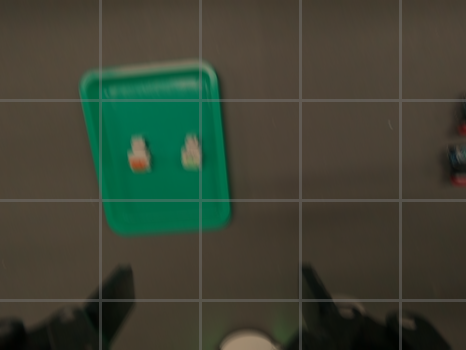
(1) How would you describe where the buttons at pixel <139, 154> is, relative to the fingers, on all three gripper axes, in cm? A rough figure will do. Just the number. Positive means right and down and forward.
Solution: -18, -7, 40
